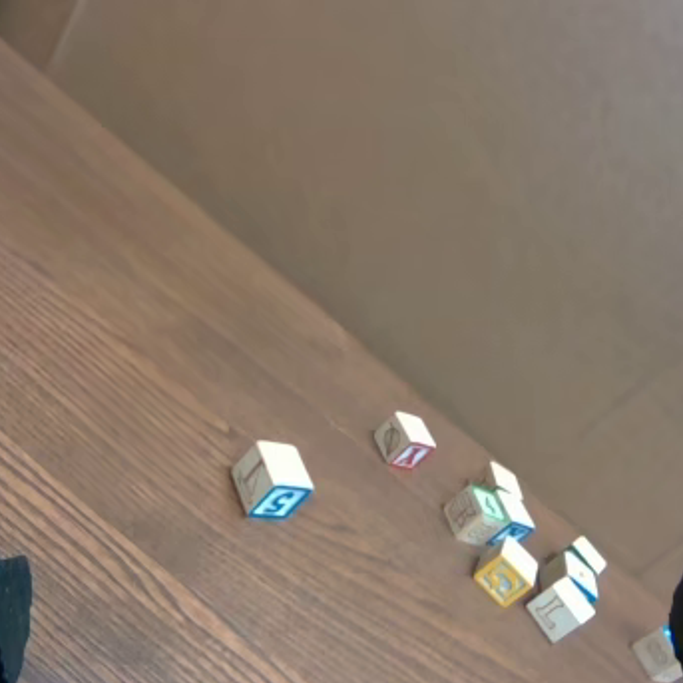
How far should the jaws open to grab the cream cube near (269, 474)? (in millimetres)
Approx. 38 mm
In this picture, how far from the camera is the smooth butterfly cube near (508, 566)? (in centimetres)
Approx. 44.5 cm
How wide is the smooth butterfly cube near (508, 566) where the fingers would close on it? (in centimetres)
Approx. 3.6 cm
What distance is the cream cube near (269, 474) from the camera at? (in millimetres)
Approx. 347 mm
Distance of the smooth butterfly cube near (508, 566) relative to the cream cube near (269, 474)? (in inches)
Approx. 7.9 in
